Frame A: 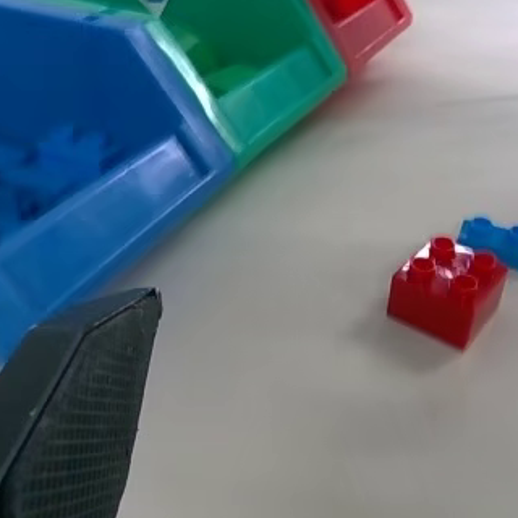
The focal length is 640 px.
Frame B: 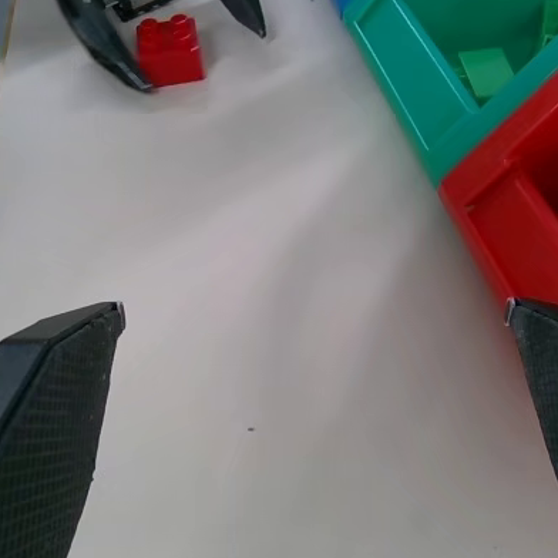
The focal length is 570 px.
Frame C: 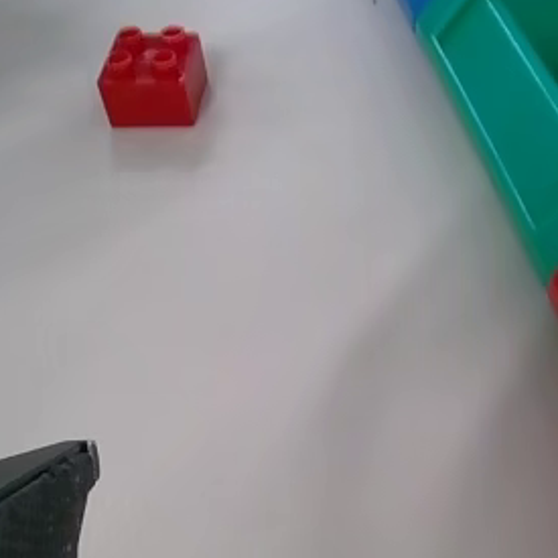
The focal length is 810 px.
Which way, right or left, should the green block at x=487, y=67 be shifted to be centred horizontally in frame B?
left

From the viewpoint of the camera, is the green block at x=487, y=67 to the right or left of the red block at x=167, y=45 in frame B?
right

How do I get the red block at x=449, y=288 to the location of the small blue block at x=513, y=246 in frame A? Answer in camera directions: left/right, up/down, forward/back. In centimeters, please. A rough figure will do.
right: 3 cm / up: 2 cm / forward: 4 cm

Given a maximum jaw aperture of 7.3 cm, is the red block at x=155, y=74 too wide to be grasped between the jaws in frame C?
no

